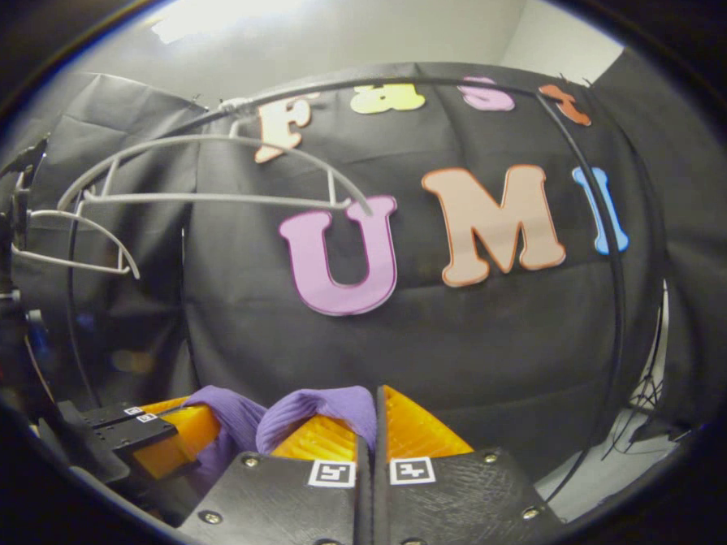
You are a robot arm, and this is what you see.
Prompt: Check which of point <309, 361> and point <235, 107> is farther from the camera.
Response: Point <309, 361>

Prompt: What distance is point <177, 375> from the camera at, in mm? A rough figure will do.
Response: 509 mm

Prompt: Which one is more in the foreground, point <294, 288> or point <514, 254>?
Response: Point <514, 254>

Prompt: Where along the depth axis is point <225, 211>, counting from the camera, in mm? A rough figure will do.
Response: 659 mm

